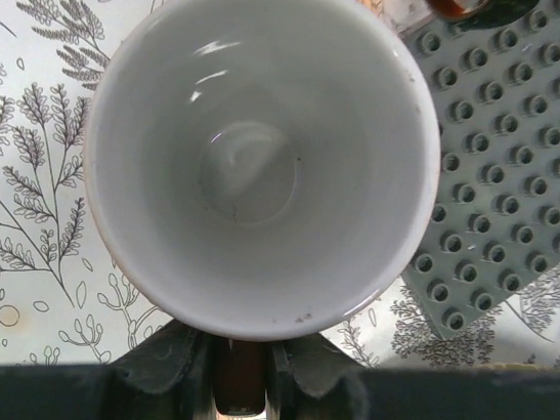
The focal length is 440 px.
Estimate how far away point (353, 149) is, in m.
0.11
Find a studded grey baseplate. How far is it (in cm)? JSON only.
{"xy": [546, 179], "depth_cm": 19.6}
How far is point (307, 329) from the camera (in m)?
0.09
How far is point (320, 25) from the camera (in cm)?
8.7
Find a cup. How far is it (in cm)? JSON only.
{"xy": [263, 143], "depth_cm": 13.8}
